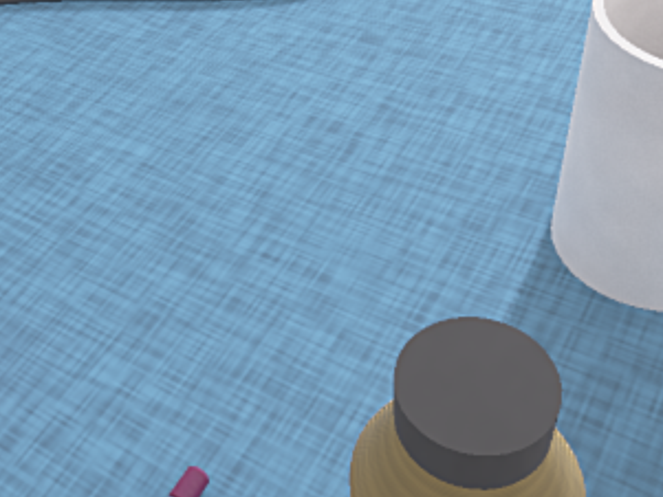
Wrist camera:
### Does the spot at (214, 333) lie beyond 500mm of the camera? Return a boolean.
false

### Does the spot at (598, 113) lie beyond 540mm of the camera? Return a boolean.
false

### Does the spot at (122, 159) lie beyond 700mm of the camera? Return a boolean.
false

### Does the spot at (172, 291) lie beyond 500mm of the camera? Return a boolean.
false

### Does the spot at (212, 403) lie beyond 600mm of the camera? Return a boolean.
false

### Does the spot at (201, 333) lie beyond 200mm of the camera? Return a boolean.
true

